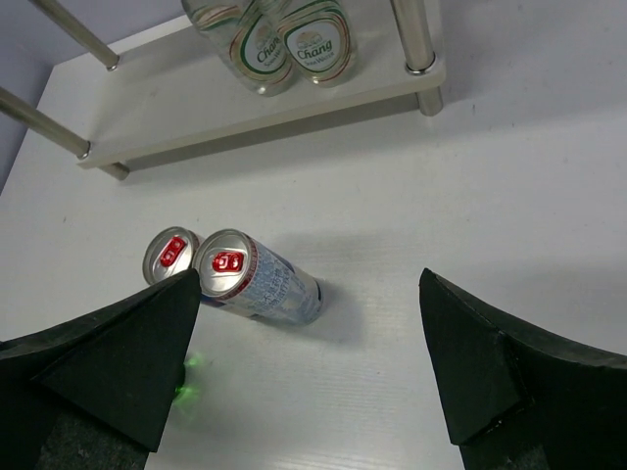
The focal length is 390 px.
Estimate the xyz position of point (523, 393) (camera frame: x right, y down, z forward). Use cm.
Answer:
(3.7, 2.9, 7.0)

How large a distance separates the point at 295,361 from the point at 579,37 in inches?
16.52

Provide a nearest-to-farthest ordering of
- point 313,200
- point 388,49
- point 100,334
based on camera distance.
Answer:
point 100,334 < point 388,49 < point 313,200

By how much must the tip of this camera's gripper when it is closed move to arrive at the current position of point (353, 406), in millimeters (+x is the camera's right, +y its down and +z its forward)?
(33, 133, 184)

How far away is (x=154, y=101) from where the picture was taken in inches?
19.93

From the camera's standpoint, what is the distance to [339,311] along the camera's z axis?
369mm

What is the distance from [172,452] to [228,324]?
137 millimetres

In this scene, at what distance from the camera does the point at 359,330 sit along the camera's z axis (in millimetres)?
355

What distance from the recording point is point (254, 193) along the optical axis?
0.47 m

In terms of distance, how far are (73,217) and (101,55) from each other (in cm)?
25.0

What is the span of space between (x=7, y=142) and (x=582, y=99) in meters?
0.95

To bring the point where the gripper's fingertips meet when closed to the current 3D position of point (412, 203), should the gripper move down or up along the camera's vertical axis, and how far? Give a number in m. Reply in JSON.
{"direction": "up", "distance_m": 0.048}

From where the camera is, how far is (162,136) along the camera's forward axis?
1.548 ft

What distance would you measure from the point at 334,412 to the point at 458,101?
0.33 m

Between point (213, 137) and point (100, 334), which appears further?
point (213, 137)

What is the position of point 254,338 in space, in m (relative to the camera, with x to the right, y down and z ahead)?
(-0.069, 0.109, 0.396)

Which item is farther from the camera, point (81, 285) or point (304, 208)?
point (81, 285)

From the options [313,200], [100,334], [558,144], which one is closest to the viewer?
[100,334]

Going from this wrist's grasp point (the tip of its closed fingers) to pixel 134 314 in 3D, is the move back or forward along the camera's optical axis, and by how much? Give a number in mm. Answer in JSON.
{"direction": "back", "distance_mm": 50}

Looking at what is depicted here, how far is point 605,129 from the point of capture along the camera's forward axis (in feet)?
1.09

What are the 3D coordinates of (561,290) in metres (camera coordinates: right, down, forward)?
(0.191, 0.046, 0.302)

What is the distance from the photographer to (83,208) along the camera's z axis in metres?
0.60

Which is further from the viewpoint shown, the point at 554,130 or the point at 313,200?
the point at 313,200

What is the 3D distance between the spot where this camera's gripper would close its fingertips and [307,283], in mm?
199

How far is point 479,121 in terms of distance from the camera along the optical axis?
0.38 meters

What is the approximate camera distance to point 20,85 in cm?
78.1

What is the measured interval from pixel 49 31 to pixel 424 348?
90.2 centimetres
